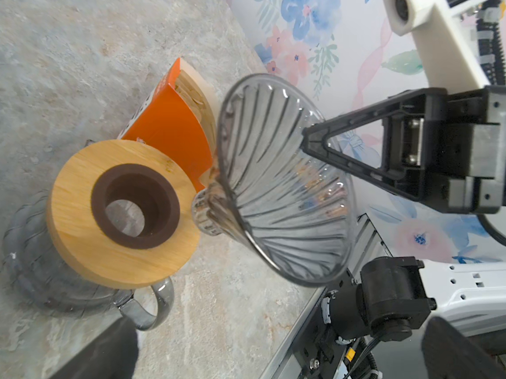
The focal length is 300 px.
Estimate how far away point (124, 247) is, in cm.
18.9
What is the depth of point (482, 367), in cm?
6.9
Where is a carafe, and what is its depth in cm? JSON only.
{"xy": [49, 270], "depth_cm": 20.3}
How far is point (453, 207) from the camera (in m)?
0.165
